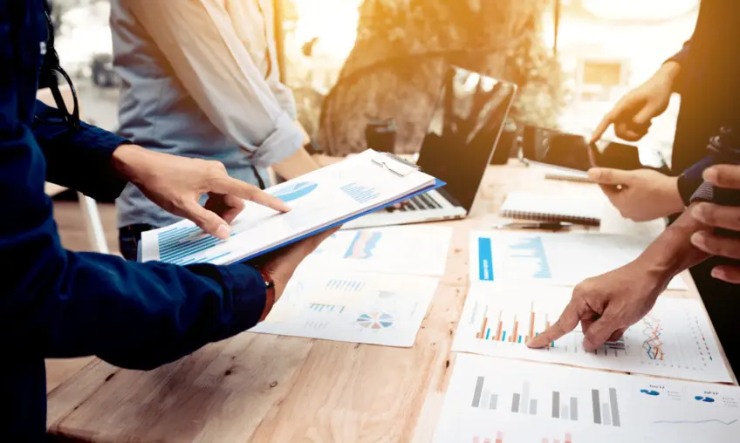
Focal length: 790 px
[request] I'd like the distance from the camera to the laptop seen at (454, 148). (Unit: centimeters) Tell me briefly.
[reply] About 120 centimeters from the camera.
[request] I'd like the distance from the camera to the spiral notebook seen at (551, 208). (Unit: centimeters) Tell me briefly.
[reply] About 110 centimeters from the camera.
[request] I'd like the distance from the camera to the clipboard seen at (378, 160). (Unit: centimeters) Tell me briefly.
[reply] About 86 centimeters from the camera.
[request] I'd like the distance from the camera to the white paper document seen at (296, 223). (Unit: centimeters) Tell me briefly.
[reply] About 75 centimeters from the camera.
[request] I'd like the distance from the camera to point (736, 177). (Unit: centimeters) Tell me briefly.
[reply] About 68 centimeters from the camera.
